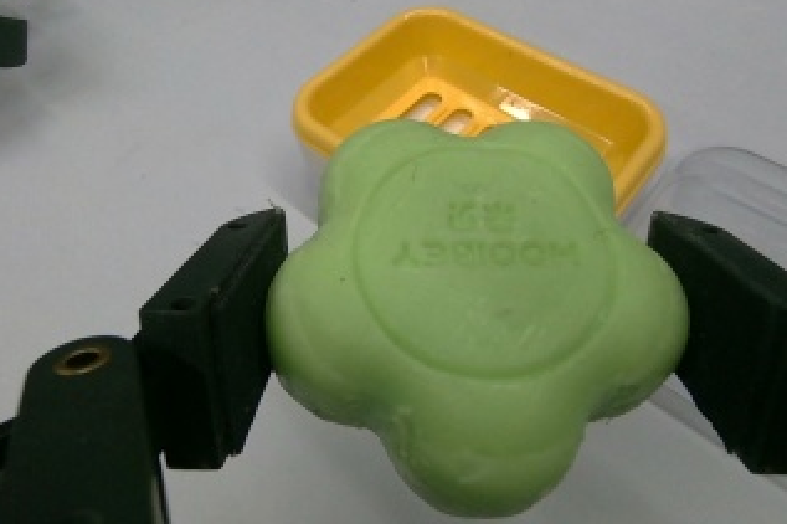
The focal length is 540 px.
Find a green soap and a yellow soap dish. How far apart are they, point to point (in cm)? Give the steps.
Green soap: at (475, 314), depth: about 6.8 cm
Yellow soap dish: at (440, 70), depth: about 25.8 cm
Offset in the image plane: about 8.5 cm
Depth offset = 25.8 - 6.8 = 19.0 cm
Straight-line distance = sqrt(offset in the image plane^2 + depth offset^2) = sqrt(8.5^2 + 19.0^2) = 20.8 cm
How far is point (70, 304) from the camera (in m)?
0.21
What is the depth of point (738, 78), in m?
0.26
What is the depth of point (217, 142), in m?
0.26
